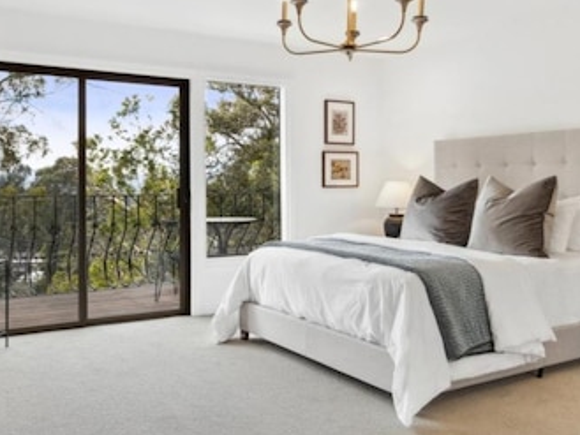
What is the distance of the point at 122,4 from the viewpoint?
453 cm

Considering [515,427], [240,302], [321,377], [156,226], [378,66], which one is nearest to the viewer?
[515,427]

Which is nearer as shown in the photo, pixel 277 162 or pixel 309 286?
pixel 309 286

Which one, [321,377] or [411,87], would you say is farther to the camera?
[411,87]

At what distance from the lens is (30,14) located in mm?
4772

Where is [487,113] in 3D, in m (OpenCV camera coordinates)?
(1.68, -0.89, 5.40)

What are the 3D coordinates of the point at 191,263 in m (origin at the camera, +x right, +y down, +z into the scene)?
(-0.84, 0.38, 5.56)

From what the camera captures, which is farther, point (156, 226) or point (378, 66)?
point (378, 66)

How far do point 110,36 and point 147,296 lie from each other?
218cm

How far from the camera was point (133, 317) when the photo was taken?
5352 millimetres

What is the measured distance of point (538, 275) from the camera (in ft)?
12.4

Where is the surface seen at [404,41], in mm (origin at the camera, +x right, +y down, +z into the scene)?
(1005, -1548, 5543)

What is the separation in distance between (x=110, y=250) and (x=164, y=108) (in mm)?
1270

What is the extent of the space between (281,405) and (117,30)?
3301mm

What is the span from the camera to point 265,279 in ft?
14.5

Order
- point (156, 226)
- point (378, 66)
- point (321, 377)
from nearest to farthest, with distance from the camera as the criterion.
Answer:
point (321, 377) < point (156, 226) < point (378, 66)

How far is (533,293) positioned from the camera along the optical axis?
368 centimetres

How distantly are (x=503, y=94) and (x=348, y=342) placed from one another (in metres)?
2.76

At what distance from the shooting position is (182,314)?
5583 mm

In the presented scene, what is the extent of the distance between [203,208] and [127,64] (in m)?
1.35

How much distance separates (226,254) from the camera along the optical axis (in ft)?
19.1

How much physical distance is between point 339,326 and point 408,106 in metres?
3.13

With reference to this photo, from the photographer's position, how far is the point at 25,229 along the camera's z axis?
16.2ft
